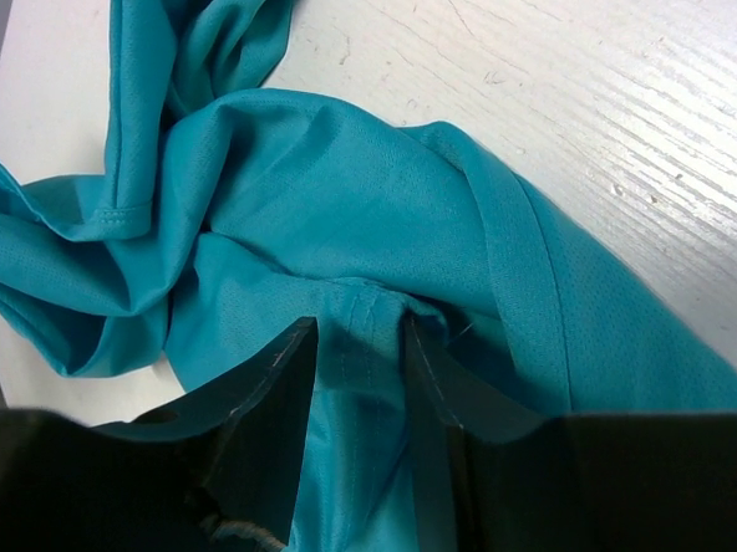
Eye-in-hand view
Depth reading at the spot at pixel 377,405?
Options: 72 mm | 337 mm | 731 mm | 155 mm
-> 155 mm
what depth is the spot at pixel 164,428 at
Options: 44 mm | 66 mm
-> 66 mm
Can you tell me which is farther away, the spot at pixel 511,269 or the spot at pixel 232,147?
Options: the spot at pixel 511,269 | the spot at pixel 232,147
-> the spot at pixel 232,147
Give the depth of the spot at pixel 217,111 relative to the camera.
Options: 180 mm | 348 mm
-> 180 mm
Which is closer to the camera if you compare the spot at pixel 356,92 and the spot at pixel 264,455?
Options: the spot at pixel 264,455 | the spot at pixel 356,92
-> the spot at pixel 264,455
